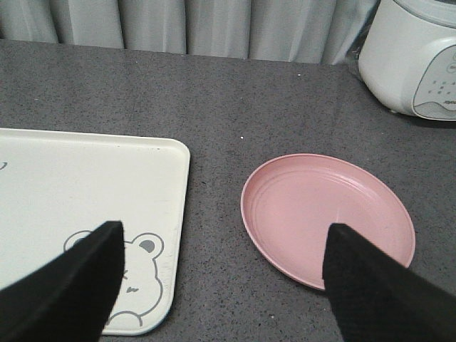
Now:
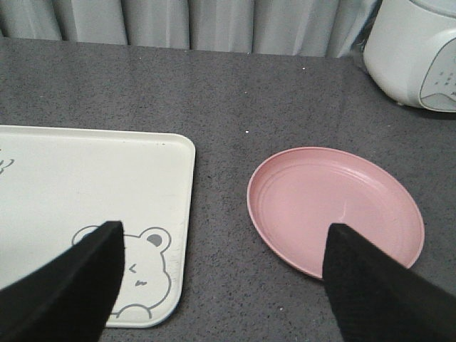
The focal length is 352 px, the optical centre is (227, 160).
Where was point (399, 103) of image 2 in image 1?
[392, 111]
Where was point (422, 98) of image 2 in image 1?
[415, 106]
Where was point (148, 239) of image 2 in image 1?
[141, 244]
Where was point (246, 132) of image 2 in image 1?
[241, 137]
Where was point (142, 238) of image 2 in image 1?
[134, 244]
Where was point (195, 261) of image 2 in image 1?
[187, 268]
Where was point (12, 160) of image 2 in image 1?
[5, 163]
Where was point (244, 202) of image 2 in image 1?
[237, 208]
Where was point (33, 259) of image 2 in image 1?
[24, 264]
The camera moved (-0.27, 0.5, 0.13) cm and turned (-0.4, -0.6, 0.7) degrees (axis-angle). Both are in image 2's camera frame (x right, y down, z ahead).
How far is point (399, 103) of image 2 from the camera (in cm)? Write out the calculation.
Match in image 1: (392, 111)
Lens distortion: small
Without the rotation = (392, 111) rotated by (0.4, 0.6, -0.7) degrees = (396, 106)
Shift in x = 396 - 399 = -3 px, too small to triangulate
Depth ≈ 61.2 cm
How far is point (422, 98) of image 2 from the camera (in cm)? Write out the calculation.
Match in image 1: (415, 106)
Lens distortion: small
Without the rotation = (415, 106) rotated by (0.4, 0.6, -0.7) degrees = (419, 101)
Shift in x = 419 - 422 = -3 px, too small to triangulate
Depth ≈ 55.8 cm
